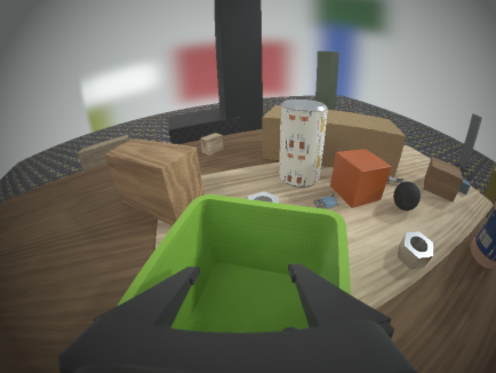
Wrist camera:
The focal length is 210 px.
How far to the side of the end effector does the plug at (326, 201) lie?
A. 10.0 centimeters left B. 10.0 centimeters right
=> B. 10.0 centimeters right
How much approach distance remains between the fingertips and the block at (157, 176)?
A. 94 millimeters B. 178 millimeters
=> A. 94 millimeters
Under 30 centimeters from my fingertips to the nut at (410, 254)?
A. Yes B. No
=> A. Yes
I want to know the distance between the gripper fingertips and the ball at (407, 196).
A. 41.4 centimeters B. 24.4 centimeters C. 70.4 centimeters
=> B. 24.4 centimeters
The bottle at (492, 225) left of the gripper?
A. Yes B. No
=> B. No
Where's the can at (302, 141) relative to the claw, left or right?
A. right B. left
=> A. right
